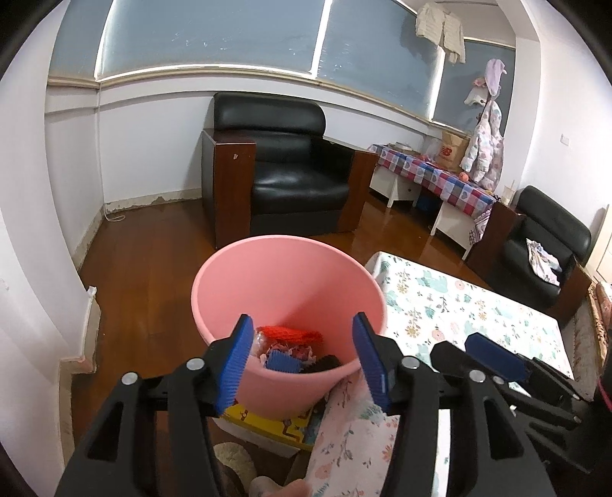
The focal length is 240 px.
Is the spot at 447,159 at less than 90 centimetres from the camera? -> no
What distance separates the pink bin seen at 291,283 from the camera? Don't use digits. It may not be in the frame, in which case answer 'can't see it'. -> thirty-seven centimetres
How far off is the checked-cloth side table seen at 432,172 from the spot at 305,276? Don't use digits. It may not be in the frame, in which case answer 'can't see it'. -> one hundred seventy-three centimetres
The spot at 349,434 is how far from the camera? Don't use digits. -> seventeen centimetres
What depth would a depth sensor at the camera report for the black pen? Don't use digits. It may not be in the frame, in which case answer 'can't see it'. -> can't see it
